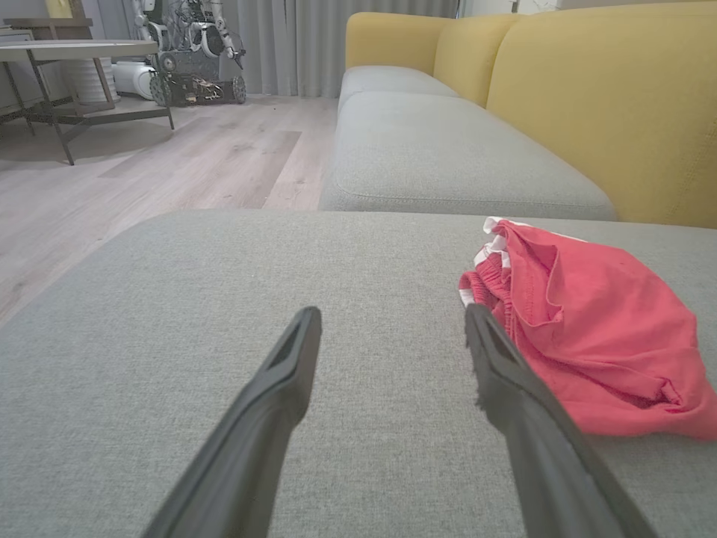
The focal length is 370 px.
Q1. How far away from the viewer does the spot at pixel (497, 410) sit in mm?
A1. About 80 mm

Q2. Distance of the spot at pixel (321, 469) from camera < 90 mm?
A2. No

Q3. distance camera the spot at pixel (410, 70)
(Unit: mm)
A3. About 2412 mm

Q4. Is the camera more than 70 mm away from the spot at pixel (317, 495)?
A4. Yes

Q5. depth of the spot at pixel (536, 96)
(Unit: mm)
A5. About 1075 mm

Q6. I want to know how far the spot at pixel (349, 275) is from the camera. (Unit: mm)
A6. About 336 mm

